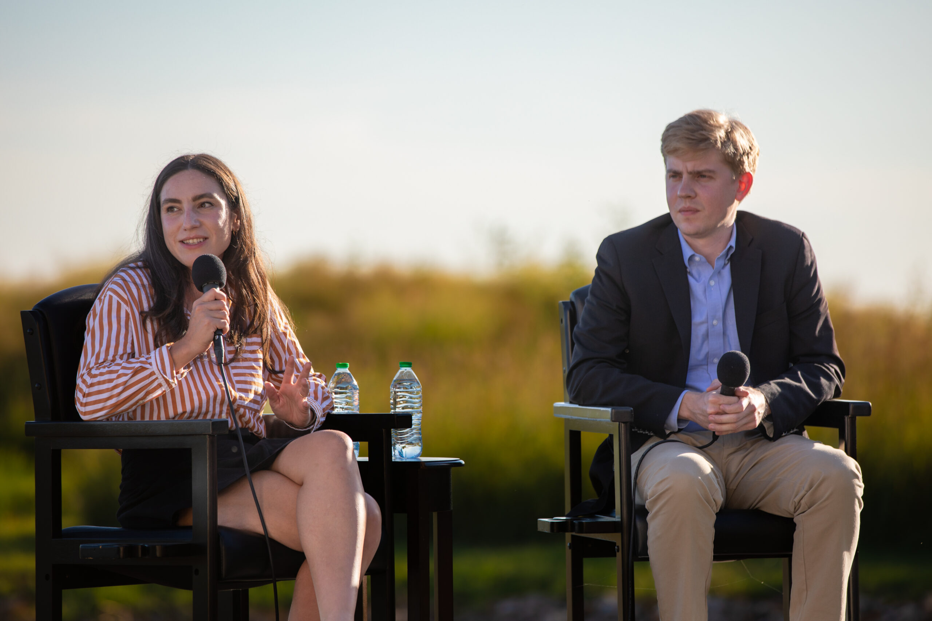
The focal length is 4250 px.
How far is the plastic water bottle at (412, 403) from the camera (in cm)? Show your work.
Edge pixels: (406, 362), (405, 459)
Physical span ≈ 19.4 cm
Span in the image = √((406 - 405)² + (459 - 362)²) = 97 px
Distance = focal length × physical span / span in the image = 4250 × 19.4 / 97 = 850.0 cm
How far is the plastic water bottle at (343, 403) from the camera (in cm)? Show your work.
Edge pixels: (350, 373), (354, 455)
Physical span ≈ 16.3 cm
Span in the image = √((354 - 350)² + (455 - 373)²) = 82 px
Distance = focal length × physical span / span in the image = 4250 × 16.3 / 82 = 844.8 cm
